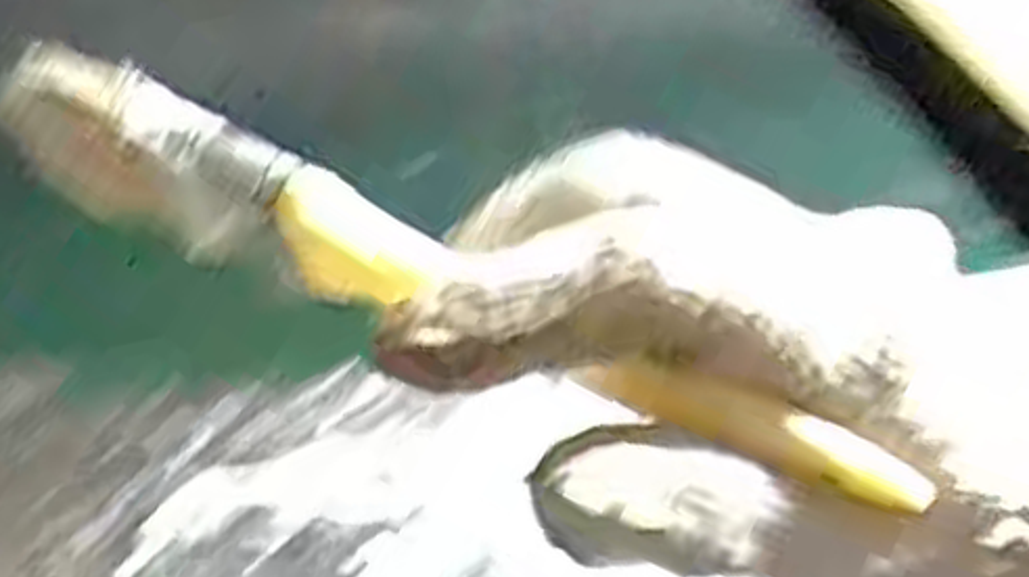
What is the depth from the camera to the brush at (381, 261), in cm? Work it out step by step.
Edges: (9, 66), (899, 514)
Physical span parallel to the image plane ~ 17.8 cm
Span in pixels = sqrt((899 - 9)**2 + (514 - 66)**2) = 996 px
Focal length ~ 1420 px
Depth = focal length * physical span / span in pixels = 1420 * 17.8 / 996 = 25.4 cm
